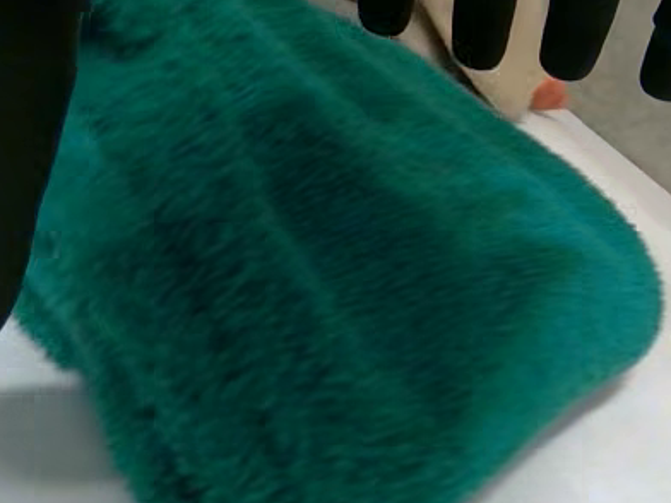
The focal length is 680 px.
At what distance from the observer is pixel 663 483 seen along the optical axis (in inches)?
8.51

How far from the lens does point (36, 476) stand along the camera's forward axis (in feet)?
0.458

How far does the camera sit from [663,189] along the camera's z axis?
0.704m

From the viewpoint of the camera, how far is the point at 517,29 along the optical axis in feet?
1.824

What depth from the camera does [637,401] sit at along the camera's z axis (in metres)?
0.255

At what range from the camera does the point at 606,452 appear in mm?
215

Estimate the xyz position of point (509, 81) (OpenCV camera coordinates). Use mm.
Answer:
(135, -132, 532)

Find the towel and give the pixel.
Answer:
(329, 331)

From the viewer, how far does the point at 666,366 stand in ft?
0.971

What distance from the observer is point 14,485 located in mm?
137
